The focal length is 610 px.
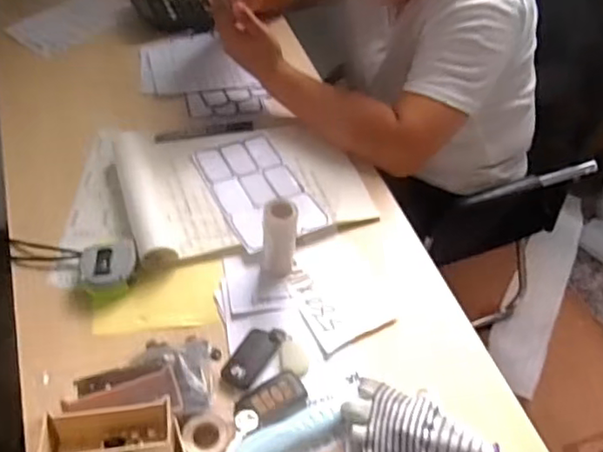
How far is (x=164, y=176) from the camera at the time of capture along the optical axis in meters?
0.82

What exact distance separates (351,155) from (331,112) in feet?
0.22

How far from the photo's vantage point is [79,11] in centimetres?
105.2

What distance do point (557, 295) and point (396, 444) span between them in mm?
1202

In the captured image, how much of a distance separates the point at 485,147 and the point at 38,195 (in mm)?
723

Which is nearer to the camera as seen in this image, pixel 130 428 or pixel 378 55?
pixel 130 428

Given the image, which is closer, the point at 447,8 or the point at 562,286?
the point at 447,8

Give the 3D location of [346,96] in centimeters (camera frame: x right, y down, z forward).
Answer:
(6.4, -18.4, 86.9)

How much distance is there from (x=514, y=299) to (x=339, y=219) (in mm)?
953

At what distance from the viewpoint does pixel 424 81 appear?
0.91 metres

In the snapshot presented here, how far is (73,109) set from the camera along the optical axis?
911mm

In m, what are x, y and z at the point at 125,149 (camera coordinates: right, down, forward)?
(-0.236, -0.103, 0.828)

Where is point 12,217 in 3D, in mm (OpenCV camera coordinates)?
(-363, -10, 777)

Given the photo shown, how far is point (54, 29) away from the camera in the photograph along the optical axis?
1.02 m

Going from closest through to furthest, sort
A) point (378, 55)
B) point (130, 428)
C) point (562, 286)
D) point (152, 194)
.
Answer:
1. point (130, 428)
2. point (152, 194)
3. point (378, 55)
4. point (562, 286)

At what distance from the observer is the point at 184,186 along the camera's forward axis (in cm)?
81.4

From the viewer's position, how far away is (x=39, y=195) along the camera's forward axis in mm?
801

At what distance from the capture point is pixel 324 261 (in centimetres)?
76.3

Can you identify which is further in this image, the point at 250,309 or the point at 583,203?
the point at 583,203

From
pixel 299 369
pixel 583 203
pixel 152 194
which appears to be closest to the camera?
pixel 299 369

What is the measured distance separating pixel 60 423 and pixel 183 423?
110 mm

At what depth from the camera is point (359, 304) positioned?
0.72 metres

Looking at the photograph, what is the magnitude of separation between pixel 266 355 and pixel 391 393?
143 millimetres
